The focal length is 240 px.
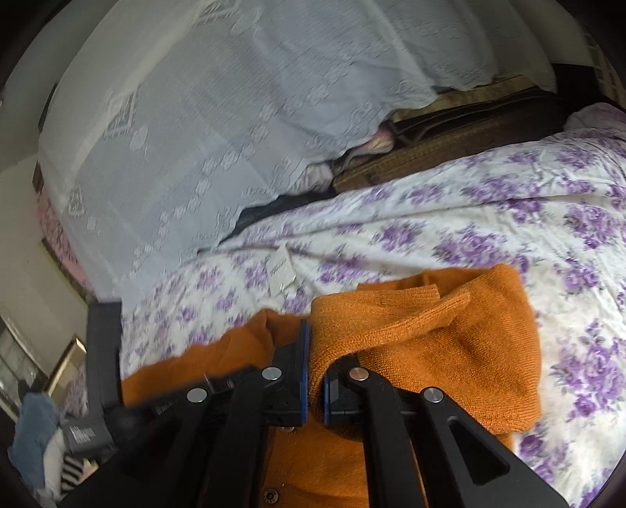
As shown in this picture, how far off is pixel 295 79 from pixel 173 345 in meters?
0.57

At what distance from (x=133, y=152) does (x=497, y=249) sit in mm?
861

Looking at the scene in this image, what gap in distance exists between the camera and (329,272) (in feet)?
0.97

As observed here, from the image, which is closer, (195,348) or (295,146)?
(195,348)

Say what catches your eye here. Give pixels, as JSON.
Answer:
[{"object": "lace cloth", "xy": [234, 117]}]

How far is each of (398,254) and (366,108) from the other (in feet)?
1.16

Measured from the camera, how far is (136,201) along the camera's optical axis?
0.60 meters

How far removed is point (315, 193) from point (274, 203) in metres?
0.12

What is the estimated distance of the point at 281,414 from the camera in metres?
0.07

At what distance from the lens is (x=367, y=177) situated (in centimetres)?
49.4

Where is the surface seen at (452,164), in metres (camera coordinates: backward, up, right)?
(-0.280, 0.144, 0.196)

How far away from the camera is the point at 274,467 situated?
5.00 inches

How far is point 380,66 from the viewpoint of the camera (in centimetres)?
33.6

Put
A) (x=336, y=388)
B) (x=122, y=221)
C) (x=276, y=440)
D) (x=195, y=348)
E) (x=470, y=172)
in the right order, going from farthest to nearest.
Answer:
1. (x=122, y=221)
2. (x=195, y=348)
3. (x=470, y=172)
4. (x=276, y=440)
5. (x=336, y=388)

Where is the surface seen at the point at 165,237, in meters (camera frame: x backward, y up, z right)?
(-0.678, 0.093, -0.489)

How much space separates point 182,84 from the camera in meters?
0.42

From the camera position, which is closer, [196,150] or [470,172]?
[470,172]

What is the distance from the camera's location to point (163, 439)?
0.155 feet
